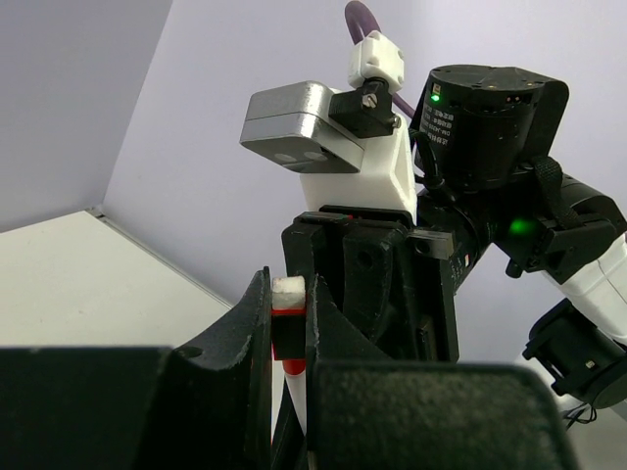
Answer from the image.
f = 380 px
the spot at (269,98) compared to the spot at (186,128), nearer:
The spot at (269,98)
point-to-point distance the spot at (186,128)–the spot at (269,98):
665 millimetres
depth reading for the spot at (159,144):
785 millimetres
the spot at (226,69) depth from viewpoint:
706 millimetres
